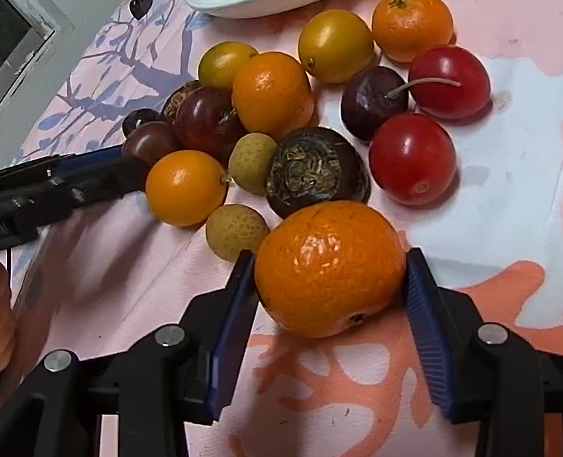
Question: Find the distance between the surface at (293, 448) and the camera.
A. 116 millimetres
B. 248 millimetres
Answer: A

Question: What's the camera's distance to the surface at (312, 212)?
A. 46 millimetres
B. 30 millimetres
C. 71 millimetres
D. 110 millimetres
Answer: D

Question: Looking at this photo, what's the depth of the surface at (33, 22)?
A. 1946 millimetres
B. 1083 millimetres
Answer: B

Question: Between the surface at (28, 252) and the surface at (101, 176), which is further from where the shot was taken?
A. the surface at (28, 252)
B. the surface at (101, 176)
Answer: A

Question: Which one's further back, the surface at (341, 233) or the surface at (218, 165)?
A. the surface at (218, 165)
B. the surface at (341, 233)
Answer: A

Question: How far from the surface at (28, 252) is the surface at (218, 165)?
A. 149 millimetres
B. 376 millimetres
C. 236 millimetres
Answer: C

